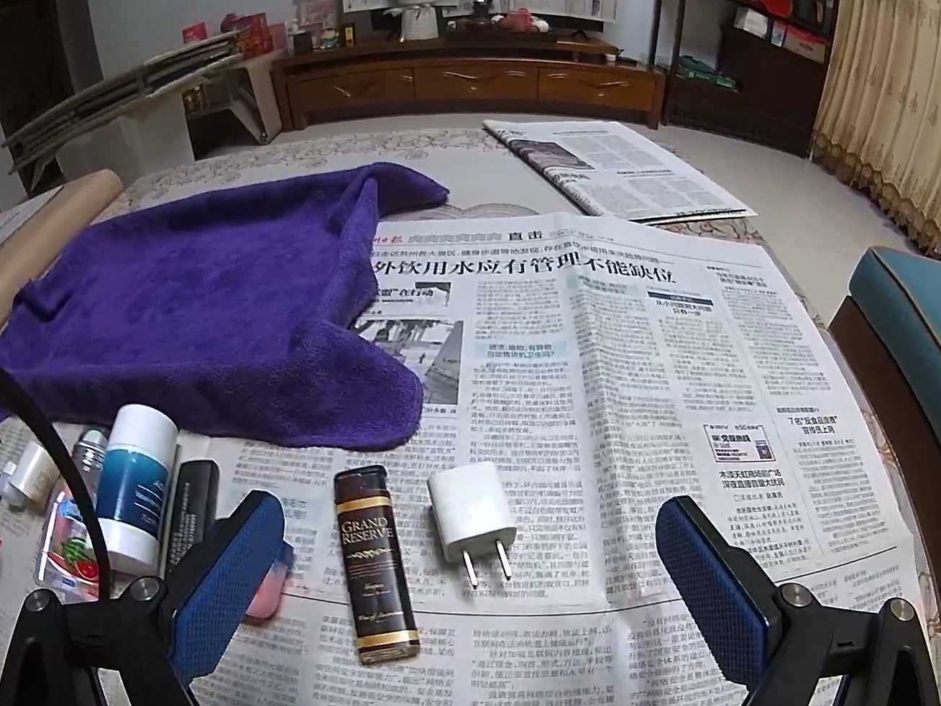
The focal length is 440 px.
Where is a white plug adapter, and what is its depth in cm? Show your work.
Pixel: (470, 507)
Edge pixels: (439, 535), (511, 515)
Size in the image = sqrt((511 - 439)**2 + (535 - 515)**2) = 75 px
Actual size ~ 2.6 cm
Distance = focal length * actual size / size in the image = 440 * 2.6 / 75 = 15.3 cm
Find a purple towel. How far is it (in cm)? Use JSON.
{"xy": [210, 310], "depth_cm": 25.8}
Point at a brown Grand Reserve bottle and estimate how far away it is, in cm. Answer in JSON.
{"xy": [371, 553], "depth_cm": 15.3}
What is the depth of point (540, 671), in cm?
13.1
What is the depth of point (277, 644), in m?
0.135
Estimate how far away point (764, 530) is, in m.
0.156
